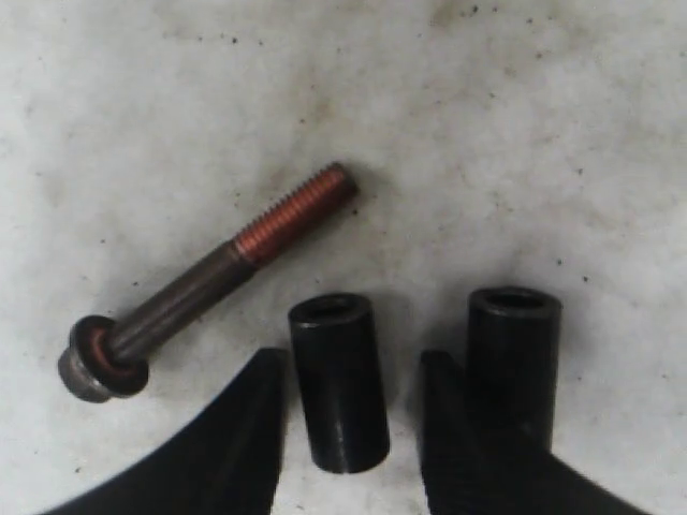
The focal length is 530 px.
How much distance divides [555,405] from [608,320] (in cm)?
2.3

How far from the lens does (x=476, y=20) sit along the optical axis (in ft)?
0.337

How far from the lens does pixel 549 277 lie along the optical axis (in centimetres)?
11.3

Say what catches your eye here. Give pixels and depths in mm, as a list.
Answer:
- loose bolt (205, 283): 111 mm

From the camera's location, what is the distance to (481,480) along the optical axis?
7.9 cm

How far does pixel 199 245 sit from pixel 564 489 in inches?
3.34

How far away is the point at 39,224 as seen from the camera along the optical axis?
0.122 meters

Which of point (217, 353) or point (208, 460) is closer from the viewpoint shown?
point (208, 460)

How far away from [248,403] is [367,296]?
0.129 feet

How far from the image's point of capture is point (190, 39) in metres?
0.109

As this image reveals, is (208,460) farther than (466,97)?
No

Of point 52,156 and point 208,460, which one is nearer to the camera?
point 208,460

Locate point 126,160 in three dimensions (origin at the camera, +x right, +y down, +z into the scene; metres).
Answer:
(-0.047, -0.016, 0.116)

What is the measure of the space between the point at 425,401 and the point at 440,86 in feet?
0.220

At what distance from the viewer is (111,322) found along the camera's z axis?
12.1 cm

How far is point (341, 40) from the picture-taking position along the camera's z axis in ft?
0.347

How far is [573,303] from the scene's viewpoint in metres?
0.114

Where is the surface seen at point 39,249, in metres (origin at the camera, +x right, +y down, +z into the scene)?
(-0.070, 0.003, 0.123)
